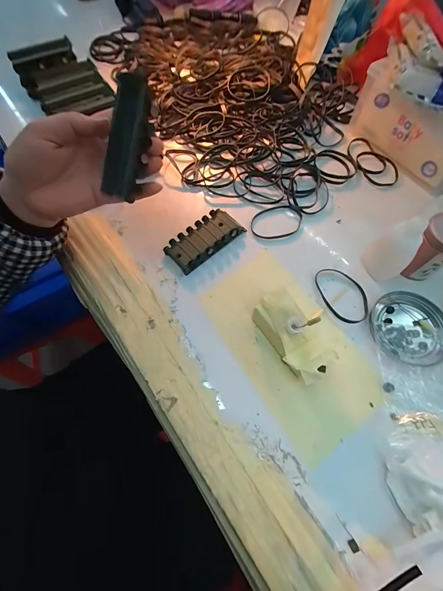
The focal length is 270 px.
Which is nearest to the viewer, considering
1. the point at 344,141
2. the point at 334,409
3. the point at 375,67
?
the point at 334,409

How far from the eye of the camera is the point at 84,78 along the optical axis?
0.43 meters

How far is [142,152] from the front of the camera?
0.767 ft

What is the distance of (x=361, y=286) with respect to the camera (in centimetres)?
30.6

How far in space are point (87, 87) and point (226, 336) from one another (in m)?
0.45

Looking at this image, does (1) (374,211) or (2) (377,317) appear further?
(1) (374,211)

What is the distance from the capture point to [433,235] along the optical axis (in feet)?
0.86

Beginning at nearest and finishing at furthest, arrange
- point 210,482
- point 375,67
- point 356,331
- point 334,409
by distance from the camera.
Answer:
point 210,482
point 334,409
point 356,331
point 375,67

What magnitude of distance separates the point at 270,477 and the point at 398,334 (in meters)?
0.19

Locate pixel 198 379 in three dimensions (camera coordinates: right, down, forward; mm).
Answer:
(-23, 82, 264)

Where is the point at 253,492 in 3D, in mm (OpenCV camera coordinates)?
(27, 164, 225)

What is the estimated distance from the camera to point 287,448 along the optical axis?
24.0 cm

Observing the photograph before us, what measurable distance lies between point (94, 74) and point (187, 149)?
197 mm

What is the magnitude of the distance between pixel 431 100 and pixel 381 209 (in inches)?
4.58

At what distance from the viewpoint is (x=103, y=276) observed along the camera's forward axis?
30.9 cm

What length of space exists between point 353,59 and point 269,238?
33.2 cm

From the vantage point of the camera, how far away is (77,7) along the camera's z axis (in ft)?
2.17

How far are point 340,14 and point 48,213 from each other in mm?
459

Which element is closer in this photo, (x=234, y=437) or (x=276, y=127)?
(x=234, y=437)

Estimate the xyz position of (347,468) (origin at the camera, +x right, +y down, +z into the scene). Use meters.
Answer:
(0.109, 0.149, 0.233)

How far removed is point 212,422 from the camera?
24.8 cm

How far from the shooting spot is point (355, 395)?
25.8cm

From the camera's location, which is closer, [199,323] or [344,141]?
[199,323]
